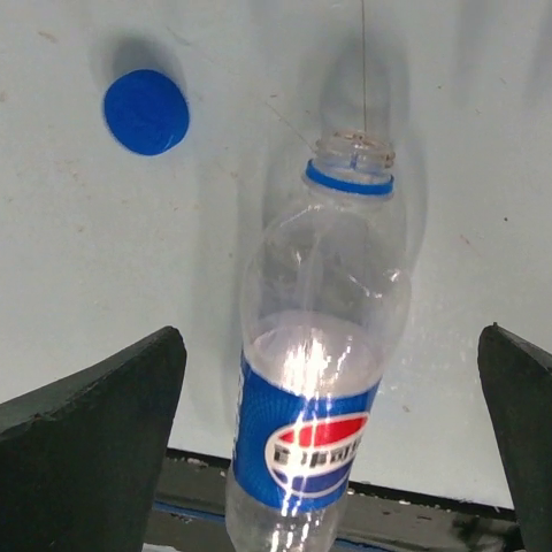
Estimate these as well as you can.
Prompt: In the camera's view, which way, left or right, should the blue cap near column 146, row 108 be pushed to move it away from the gripper? Answer in JSON.
Response: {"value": "left"}

Prompt: In a horizontally mirrored copy of this shot, the blue cap near column 146, row 108 sits on which side of the bottle near column 336, row 334, right or left? Answer in JSON.
Response: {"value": "right"}

